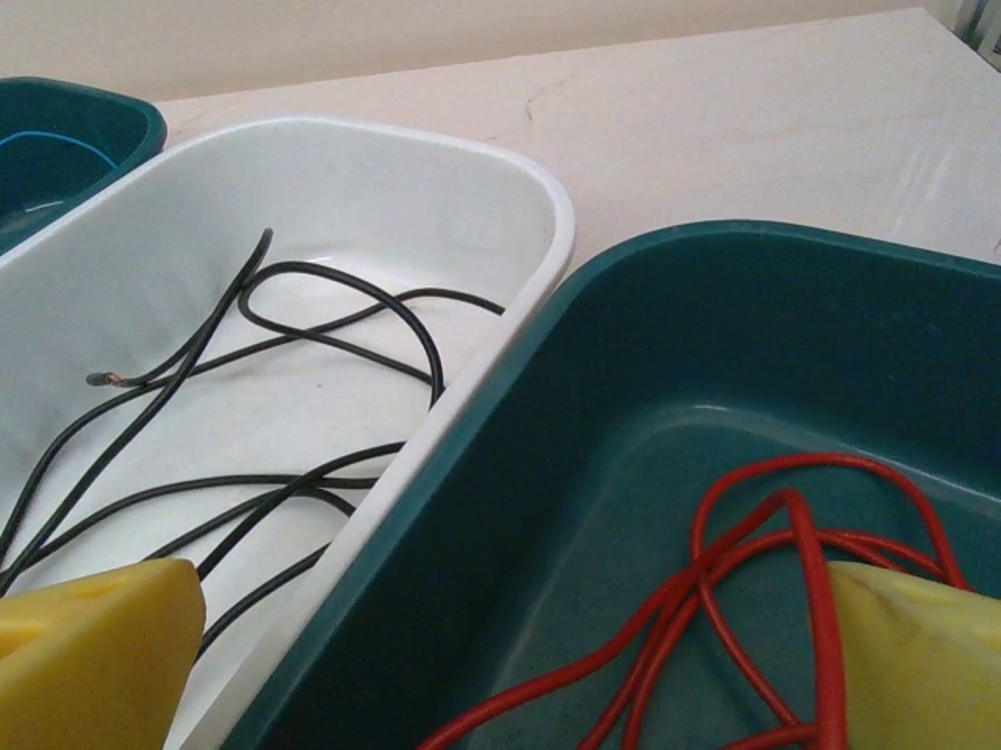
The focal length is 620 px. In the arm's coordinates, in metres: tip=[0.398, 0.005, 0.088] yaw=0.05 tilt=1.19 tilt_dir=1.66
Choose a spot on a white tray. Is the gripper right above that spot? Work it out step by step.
White tray: pixel (454, 196)
Spot straight below the gripper: (535, 708)
Error right in the picture ≈ -0.020 m
Error up in the picture ≈ 0.152 m
Picture right, in the arm's axes = (cos(yaw), sin(yaw)) = (cos(0.05), sin(0.05)) = (0.999, 0.050)
Picture up, in the arm's axes = (-sin(yaw), cos(yaw)) = (-0.050, 0.999)
Move = error right × picture right + error up × picture up = -0.020 × (0.999, 0.050) + 0.152 × (-0.050, 0.999) = (-0.028, 0.151) m
New position = tip + move = (0.398, 0.005) + (-0.028, 0.151) = (0.370, 0.156) m
Distance to move = √((-0.028)² + 0.151²) = 0.154 m
Lined up (within 0.02 m)? 0.154 ≥ 0.02, so no
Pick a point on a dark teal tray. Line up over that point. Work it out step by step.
Dark teal tray: pixel (704, 313)
Spot straight below the gripper: (535, 708)
Error right in the picture ≈ 0.053 m
Error up in the picture ≈ 0.091 m
Picture right, in the arm's axes = (cos(yaw), sin(yaw)) = (cos(0.05), sin(0.05)) = (0.999, 0.050)
Picture up, in the arm's axes = (-sin(yaw), cos(yaw)) = (-0.050, 0.999)
Move = error right × picture right + error up × picture up = 0.053 × (0.999, 0.050) + 0.091 × (-0.050, 0.999) = (0.048, 0.094) m
New position = tip + move = (0.398, 0.005) + (0.048, 0.094) = (0.446, 0.099) m
Distance to move = √(0.048² + 0.094²) = 0.106 m
Lined up before the move (within 0.02 m)? 0.106 ≥ 0.02, so no
